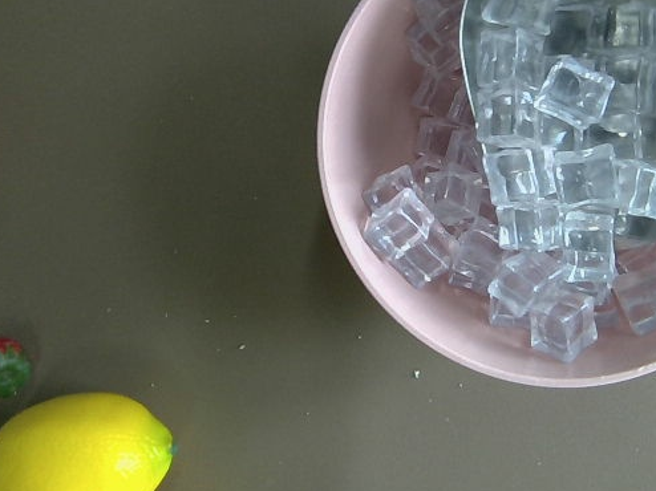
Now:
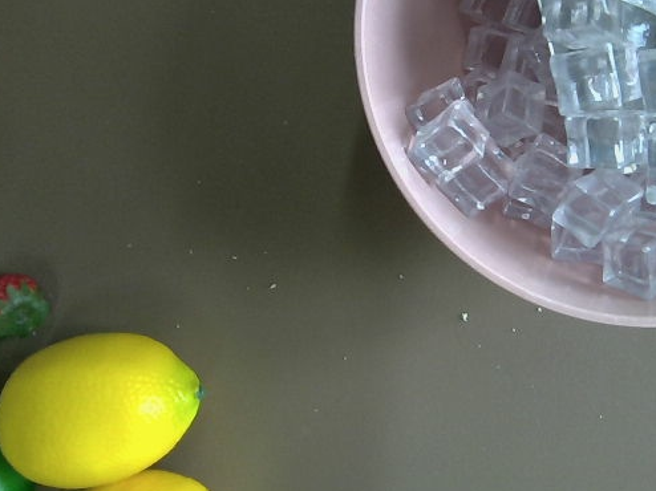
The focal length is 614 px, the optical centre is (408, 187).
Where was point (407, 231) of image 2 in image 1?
[365, 296]
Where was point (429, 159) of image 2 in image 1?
[382, 239]
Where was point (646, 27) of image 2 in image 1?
[563, 129]
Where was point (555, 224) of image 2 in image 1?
[491, 295]
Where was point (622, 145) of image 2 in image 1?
[542, 232]
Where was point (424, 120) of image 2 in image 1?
[378, 202]
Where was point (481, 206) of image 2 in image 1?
[428, 278]
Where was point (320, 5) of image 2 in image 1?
[289, 95]
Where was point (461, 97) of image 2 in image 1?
[410, 184]
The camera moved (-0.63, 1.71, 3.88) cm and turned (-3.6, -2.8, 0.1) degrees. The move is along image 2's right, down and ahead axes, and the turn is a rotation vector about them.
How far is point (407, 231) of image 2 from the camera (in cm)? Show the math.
Same point in image 1: (365, 296)
Lens distortion: small
Without the rotation = (365, 296) rotated by (3.6, 2.8, -0.1) degrees = (395, 256)
Parallax in y = 256 - 231 = 25 px
Pixels from centre = 256 - 187 = 69 px
Depth = (focal length · move down - pixels from centre · move ahead) / parallax = (614 · 1.71 - 69 · 3.88) / 25 = (1049.94 - 267.72) / 25 = 782.22 / 25 = 31.3 cm
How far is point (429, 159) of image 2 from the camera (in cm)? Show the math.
Same point in image 1: (382, 239)
Lens distortion: small
Without the rotation = (382, 239) rotated by (3.6, 2.8, -0.1) degrees = (412, 200)
Parallax in y = 200 - 159 = 41 px
Pixels from centre = 200 - 187 = 13 px
Depth = (focal length · move down - pixels from centre · move ahead) / parallax = (614 · 1.71 - 13 · 3.88) / 41 = (1049.94 - 50.44) / 41 = 999.5 / 41 = 24.4 cm
